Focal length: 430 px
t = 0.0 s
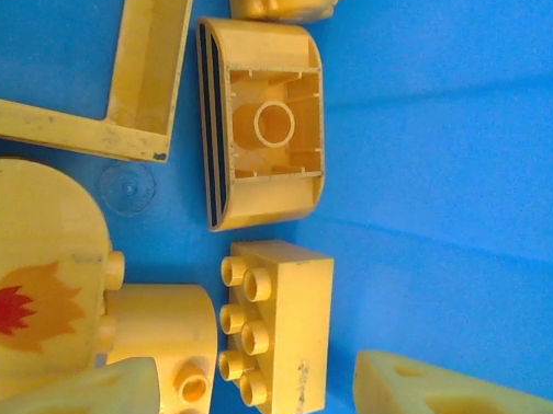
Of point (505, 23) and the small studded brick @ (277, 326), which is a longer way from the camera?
the small studded brick @ (277, 326)
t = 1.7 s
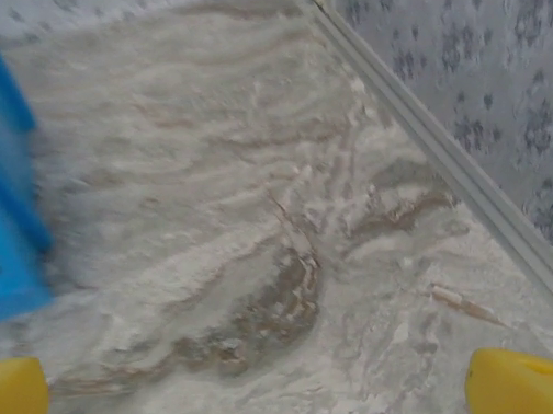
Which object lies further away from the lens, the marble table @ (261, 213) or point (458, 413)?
the marble table @ (261, 213)
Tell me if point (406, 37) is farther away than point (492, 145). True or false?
true
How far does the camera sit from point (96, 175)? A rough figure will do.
about 35 cm
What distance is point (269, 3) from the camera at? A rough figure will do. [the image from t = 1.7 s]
about 51 cm
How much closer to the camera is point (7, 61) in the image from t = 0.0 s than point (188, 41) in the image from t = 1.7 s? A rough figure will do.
36 cm
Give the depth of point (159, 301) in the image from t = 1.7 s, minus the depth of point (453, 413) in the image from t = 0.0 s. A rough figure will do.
22 cm
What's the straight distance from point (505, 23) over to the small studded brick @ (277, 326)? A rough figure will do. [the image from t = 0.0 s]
about 9 cm
